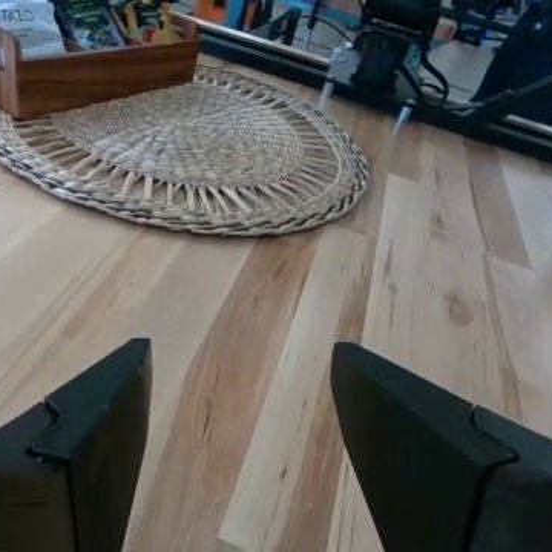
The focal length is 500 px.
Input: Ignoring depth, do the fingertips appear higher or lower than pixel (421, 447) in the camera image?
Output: higher
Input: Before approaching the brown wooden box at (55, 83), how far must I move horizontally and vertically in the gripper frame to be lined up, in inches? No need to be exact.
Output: left 6 in / up 3 in
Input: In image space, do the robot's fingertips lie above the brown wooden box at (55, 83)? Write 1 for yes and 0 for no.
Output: 0
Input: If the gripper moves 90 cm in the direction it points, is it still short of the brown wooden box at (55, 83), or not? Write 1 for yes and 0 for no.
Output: 0
